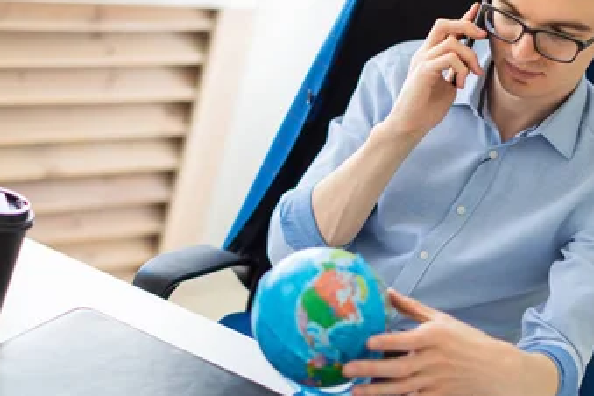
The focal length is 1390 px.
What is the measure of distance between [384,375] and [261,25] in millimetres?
2075

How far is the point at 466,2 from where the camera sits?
2.05 meters

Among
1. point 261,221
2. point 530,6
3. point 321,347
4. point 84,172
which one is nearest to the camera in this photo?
point 321,347

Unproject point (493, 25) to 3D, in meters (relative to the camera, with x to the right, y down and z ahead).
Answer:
(0.25, -0.22, 1.78)

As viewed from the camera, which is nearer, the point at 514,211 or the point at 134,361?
the point at 134,361

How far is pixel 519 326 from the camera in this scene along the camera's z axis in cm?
195

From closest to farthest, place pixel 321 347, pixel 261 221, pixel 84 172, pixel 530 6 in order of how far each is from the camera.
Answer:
pixel 321 347 < pixel 530 6 < pixel 261 221 < pixel 84 172

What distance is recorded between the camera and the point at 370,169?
1841 mm

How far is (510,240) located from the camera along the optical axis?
74.7 inches

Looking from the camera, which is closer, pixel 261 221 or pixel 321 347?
pixel 321 347

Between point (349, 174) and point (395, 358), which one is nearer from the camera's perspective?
point (395, 358)

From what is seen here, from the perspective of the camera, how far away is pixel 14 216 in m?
1.45

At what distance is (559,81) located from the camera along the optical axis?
1.80m

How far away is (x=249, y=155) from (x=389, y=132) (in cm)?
166

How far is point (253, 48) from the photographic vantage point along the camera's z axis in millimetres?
3326

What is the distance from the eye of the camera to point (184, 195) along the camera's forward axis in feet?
10.9

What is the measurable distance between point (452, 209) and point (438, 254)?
0.07m

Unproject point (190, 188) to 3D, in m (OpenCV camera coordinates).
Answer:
(-0.25, -0.02, 3.33)

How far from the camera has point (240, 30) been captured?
3.24 metres

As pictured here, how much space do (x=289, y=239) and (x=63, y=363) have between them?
51 cm

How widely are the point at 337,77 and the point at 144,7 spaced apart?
41.8 inches

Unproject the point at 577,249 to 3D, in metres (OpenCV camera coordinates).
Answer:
(0.37, 0.07, 1.82)

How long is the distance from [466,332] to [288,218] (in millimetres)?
492
